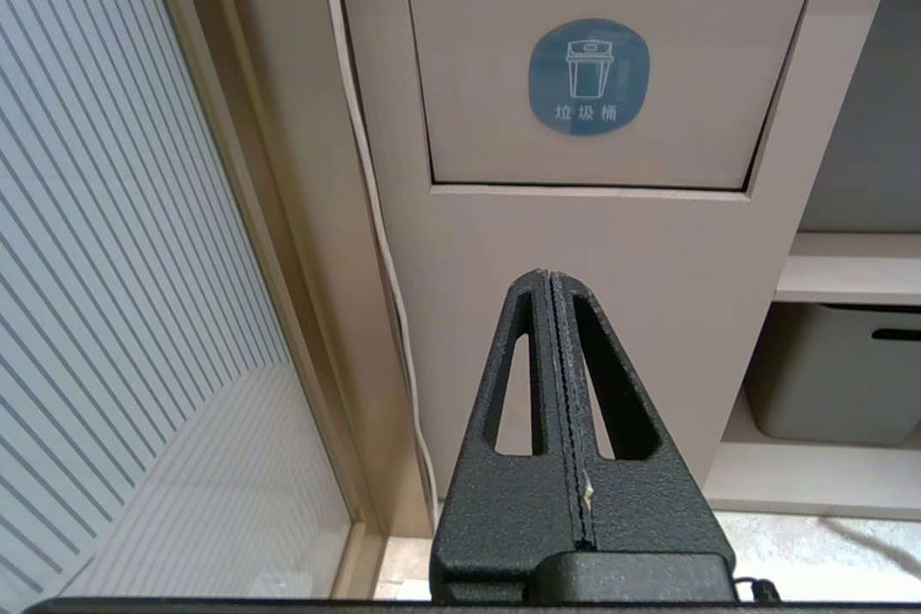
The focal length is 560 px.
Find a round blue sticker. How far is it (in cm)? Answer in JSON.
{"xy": [588, 58], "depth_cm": 45.7}
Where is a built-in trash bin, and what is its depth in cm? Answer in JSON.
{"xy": [858, 363], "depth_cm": 79.6}
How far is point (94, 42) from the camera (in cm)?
28.9
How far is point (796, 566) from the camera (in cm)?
82.0
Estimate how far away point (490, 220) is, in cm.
55.7
